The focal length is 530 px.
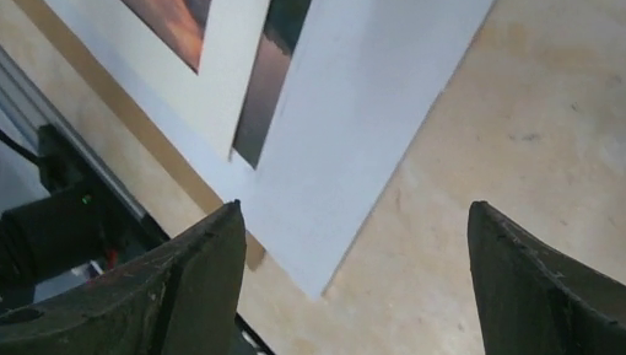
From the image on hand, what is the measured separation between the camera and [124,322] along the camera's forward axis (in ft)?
0.258

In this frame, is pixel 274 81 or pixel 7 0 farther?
pixel 7 0

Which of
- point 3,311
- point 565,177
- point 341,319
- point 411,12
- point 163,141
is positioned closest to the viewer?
point 565,177

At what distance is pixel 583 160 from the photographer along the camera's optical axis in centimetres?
17.1

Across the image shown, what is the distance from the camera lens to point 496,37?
17.8 cm

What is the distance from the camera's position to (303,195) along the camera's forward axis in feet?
0.923

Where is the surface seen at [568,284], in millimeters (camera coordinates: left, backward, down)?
(-43, -86, 18)

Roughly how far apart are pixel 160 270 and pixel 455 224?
0.148m

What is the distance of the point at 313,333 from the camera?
1.046 feet

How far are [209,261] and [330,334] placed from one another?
20.7 centimetres

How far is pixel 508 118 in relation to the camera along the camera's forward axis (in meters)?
0.185

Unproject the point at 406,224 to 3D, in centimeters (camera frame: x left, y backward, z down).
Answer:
(-4.3, -23.9, 2.1)

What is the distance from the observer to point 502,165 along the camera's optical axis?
194 mm

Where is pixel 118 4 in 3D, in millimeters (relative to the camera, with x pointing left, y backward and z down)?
(123, -346, -111)

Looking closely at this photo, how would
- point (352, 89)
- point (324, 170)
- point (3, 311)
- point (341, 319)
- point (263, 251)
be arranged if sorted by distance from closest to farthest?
point (352, 89) → point (324, 170) → point (341, 319) → point (263, 251) → point (3, 311)

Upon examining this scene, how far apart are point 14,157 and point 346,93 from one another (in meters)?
0.475

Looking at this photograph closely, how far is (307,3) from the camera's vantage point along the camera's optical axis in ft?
0.764

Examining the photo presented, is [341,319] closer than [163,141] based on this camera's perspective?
Yes

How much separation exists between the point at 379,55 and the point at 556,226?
9.7 cm

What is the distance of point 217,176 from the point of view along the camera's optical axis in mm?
332

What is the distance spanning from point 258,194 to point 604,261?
0.187 m

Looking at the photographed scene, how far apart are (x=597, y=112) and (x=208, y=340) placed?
135mm
